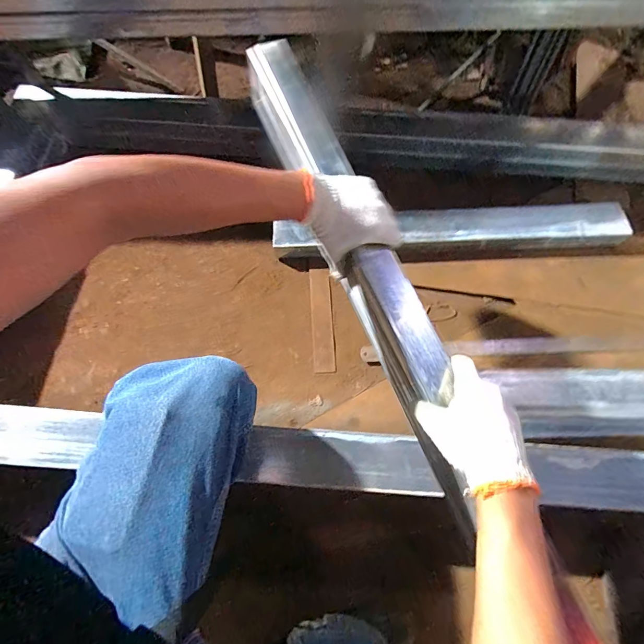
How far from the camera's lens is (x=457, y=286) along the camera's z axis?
944 millimetres

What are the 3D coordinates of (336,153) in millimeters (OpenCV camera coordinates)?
(21, -241, 516)

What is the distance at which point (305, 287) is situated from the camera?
93.7cm

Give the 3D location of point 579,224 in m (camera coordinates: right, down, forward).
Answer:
(0.676, -0.257, 0.946)

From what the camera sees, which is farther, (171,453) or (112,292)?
(112,292)

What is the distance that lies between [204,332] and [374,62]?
1.108 meters

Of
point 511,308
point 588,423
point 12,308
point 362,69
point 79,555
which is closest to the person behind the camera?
point 12,308

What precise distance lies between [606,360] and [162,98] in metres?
1.329

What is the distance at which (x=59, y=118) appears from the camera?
104.6cm

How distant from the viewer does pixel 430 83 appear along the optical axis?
115.2 centimetres

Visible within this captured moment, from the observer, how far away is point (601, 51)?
127.9cm

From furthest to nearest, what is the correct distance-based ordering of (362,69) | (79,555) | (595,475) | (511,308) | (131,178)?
(362,69) → (511,308) → (595,475) → (79,555) → (131,178)

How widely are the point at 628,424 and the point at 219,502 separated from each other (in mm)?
807

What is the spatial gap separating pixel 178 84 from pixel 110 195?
117.7 centimetres

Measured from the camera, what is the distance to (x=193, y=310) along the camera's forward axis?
913 millimetres

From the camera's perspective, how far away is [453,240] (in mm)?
940

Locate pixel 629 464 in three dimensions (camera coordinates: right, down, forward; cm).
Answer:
(55.8, 25.8, 65.5)

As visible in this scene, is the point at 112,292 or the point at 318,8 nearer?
the point at 318,8

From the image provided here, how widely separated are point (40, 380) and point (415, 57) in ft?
4.745

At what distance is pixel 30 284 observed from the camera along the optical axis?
0.871 feet

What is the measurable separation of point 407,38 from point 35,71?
119.1cm

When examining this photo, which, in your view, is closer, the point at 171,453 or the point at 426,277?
the point at 171,453

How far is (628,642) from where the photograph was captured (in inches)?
24.55
